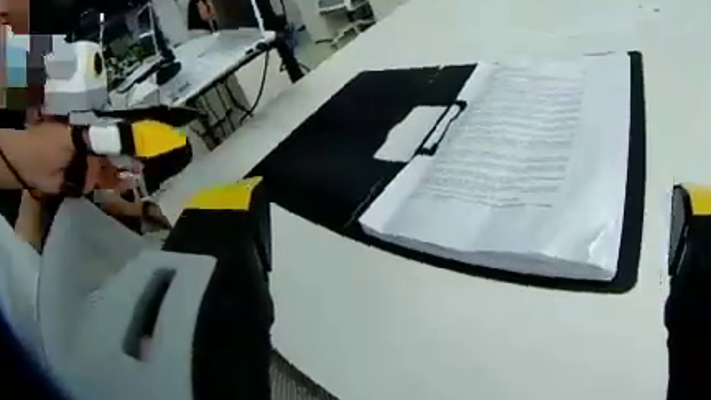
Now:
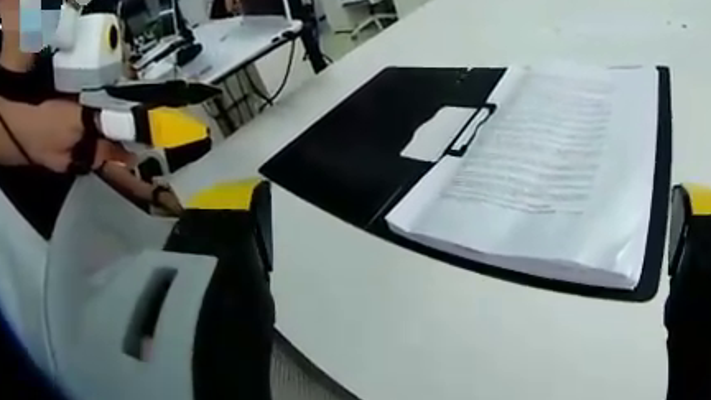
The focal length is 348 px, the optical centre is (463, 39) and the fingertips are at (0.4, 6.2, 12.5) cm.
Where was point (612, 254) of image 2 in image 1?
[584, 246]
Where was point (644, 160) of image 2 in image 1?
[616, 148]
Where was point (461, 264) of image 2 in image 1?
[435, 262]
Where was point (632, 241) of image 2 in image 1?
[605, 231]
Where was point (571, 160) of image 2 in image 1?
[542, 152]
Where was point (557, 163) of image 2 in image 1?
[528, 156]
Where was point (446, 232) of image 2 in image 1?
[419, 231]
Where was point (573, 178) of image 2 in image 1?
[544, 170]
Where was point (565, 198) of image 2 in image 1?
[535, 191]
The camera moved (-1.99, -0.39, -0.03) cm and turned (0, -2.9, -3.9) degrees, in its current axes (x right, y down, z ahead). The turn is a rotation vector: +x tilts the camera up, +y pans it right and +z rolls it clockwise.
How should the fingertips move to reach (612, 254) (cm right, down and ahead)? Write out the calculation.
Same point in image 1: (584, 246)
Lens distortion: too large to triangulate
Depth by eye ≈ 18.8 cm
Right of the camera ≈ 10.1 cm
Down from the camera ≈ 14.6 cm
Offset = (right, down, depth) - fingertips = (10.1, 14.6, 18.8) - (0.4, 6.2, 12.5) = (9.7, 8.4, 6.3) cm
Between the fingers? no
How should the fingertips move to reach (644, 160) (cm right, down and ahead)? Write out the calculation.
Same point in image 1: (616, 148)
Lens distortion: too large to triangulate
Depth by eye ≈ 26.6 cm
Right of the camera ≈ 16.0 cm
Down from the camera ≈ 10.7 cm
Offset = (right, down, depth) - fingertips = (16.0, 10.7, 26.6) - (0.4, 6.2, 12.5) = (15.6, 4.5, 14.1) cm
Between the fingers? no
